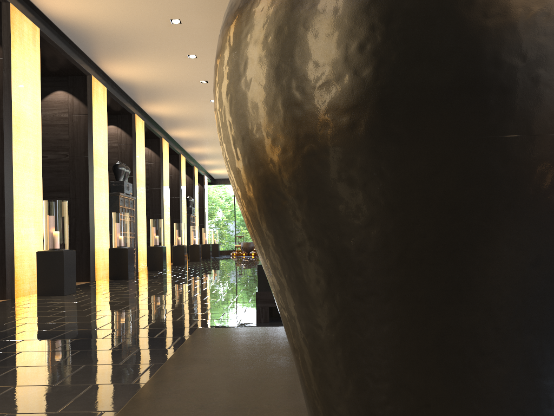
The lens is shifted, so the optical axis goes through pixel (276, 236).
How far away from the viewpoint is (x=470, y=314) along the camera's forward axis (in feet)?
0.76

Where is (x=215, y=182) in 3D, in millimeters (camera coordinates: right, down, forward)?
(-3517, -3066, 27434)

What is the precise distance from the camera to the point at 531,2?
0.64ft

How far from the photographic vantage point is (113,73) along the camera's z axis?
10.3m

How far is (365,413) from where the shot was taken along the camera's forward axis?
0.27 meters

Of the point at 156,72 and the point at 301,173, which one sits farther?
the point at 156,72

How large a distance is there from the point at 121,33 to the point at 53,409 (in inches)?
304

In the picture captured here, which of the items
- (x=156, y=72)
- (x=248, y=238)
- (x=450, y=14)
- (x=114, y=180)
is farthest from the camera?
(x=248, y=238)

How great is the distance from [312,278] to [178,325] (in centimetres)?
412

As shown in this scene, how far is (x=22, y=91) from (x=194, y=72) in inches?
159

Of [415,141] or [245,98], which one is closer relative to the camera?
[415,141]

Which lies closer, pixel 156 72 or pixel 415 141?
pixel 415 141

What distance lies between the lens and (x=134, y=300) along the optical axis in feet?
20.1

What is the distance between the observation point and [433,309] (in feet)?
0.77

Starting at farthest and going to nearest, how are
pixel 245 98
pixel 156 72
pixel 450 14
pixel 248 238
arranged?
pixel 248 238, pixel 156 72, pixel 245 98, pixel 450 14

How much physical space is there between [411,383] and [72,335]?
159 inches

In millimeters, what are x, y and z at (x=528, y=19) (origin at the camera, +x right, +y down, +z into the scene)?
(102, -88, 194)

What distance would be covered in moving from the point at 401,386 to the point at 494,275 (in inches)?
3.0

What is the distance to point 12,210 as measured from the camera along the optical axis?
6.72m

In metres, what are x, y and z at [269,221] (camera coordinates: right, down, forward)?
(0.00, -0.01, 0.28)

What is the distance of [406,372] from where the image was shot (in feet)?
0.82

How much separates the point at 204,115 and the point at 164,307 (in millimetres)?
9433

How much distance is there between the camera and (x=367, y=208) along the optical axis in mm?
231
